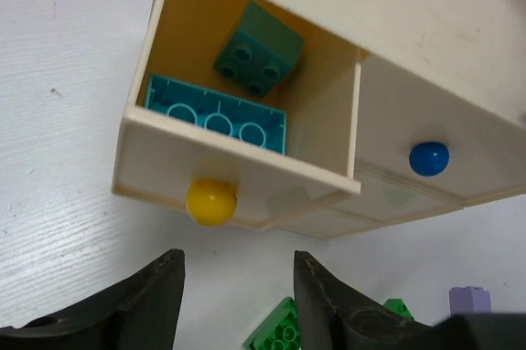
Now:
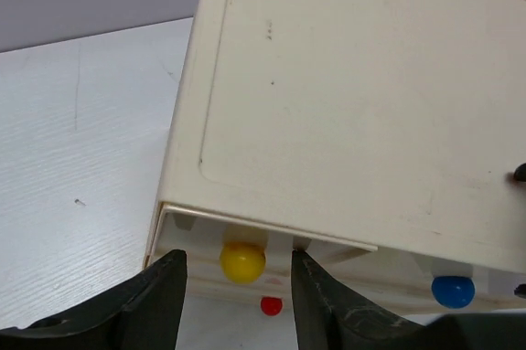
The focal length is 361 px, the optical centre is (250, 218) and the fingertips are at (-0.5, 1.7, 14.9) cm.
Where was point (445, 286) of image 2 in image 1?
[423, 154]
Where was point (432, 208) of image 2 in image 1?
[423, 44]
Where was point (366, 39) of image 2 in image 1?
out of view
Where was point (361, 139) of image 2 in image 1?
out of view
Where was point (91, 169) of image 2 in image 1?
[69, 60]
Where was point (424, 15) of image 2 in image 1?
out of view
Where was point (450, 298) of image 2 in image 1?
[426, 165]
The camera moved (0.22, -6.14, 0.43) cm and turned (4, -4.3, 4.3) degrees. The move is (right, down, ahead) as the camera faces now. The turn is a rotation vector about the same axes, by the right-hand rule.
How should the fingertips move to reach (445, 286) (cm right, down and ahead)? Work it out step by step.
Match in image 1: (423, 154)
Lens distortion: small
Without the rotation = (423, 154) rotated by (-4, 4.3, -4.3) degrees = (451, 164)
Disparity in y = 164 - 286 = -122 px
Pixels from centre = 164 - 218 = -54 px
Depth = (focal length · move down - pixels from centre · move ahead) / disparity = (361 · (-6.14) - (-54) · 0.43) / (-122) = (-2216.54 - (-23.22)) / (-122) = -2193.32 / (-122) = 18.0 cm
Right of the camera ≈ 9.9 cm
Down from the camera ≈ 3.4 cm
From the fingertips = (right, down, depth) - fingertips = (9.9, 3.4, 18.0) - (-0.5, 1.7, 14.9) = (10.4, 1.7, 3.1) cm
If I closed now, would that point be between the fingertips? no
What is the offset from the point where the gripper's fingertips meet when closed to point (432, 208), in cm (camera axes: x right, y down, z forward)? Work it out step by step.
Match in image 1: (423, 44)
Lens distortion: small
Without the rotation = (423, 44) rotated by (-4, 4.3, -4.3) degrees = (438, 55)
Disparity in y = 55 - 208 = -153 px
Pixels from centre = 55 - 218 = -163 px
Depth = (focal length · move down - pixels from centre · move ahead) / disparity = (361 · (-6.14) - (-163) · 0.43) / (-153) = (-2216.54 - (-70.09)) / (-153) = -2146.45 / (-153) = 14.0 cm
Right of the camera = (x - centre x) · depth / focal length = (432 - 250) · 14.0 / 361 = 7.1 cm
Down from the camera = (y - centre y) · depth / focal length = (208 - 218) · 14.0 / 361 = -0.4 cm
From the fingertips = (right, down, depth) - fingertips = (7.1, -0.4, 14.0) - (-0.5, 1.7, 14.9) = (7.6, -2.1, -0.9) cm
If I closed now, would that point be between the fingertips? no
